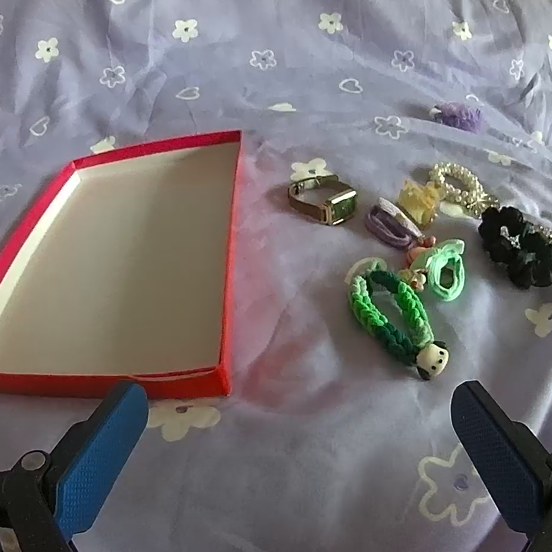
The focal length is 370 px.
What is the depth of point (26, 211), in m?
0.305
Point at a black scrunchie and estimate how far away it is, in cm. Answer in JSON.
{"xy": [534, 263], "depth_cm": 23.7}
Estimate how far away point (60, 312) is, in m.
0.229
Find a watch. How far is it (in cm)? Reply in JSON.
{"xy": [337, 207], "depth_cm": 29.2}
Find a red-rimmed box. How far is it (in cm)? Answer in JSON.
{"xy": [108, 284], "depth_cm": 24.7}
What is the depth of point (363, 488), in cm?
13.6
